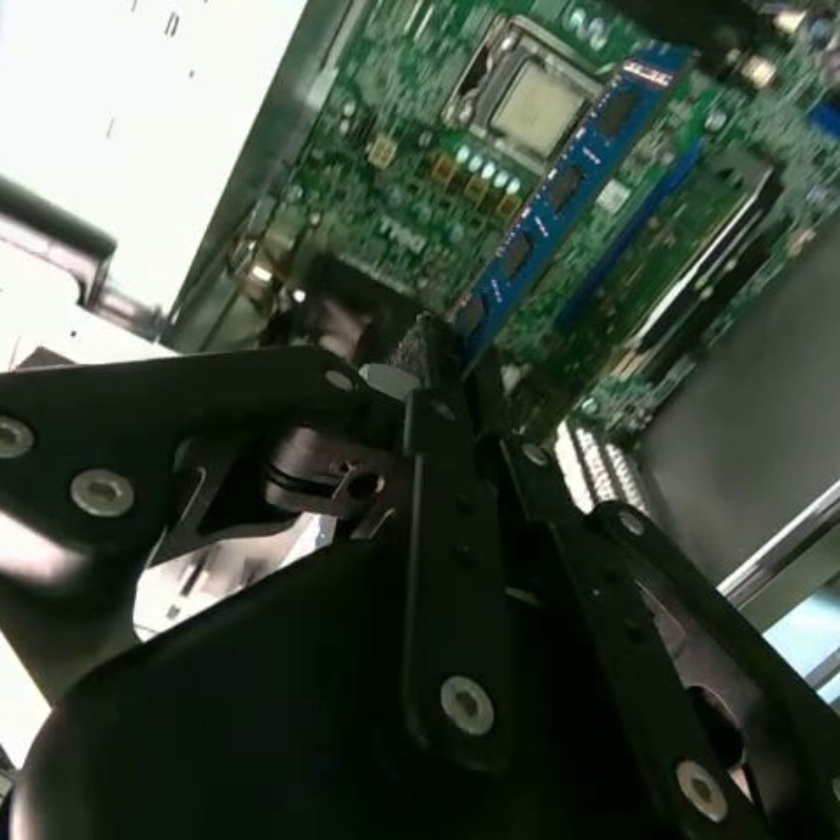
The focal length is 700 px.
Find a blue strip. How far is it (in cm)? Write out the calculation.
Pixel: (637, 91)
Endpoints: (464, 339), (671, 46)
Span in pixels = sqrt((671 - 464)**2 + (339 - 46)**2) = 359 px
True span ~ 7.0 cm
Distance from the camera = focal length * true span / span in pixels = 700 * 7.0 / 359 = 13.6 cm
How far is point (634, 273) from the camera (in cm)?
32.4
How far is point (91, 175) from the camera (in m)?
0.207
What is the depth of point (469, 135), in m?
0.329
